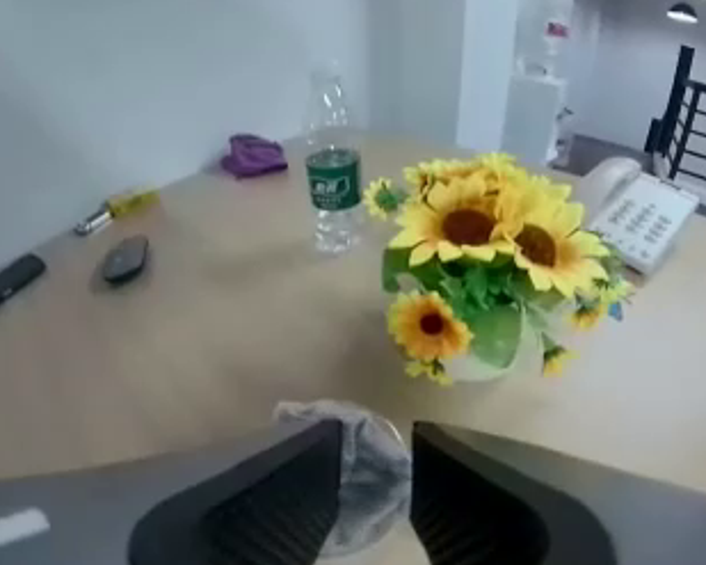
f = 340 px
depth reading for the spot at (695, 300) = 316 mm
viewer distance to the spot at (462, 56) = 904 mm
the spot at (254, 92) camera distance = 736 mm
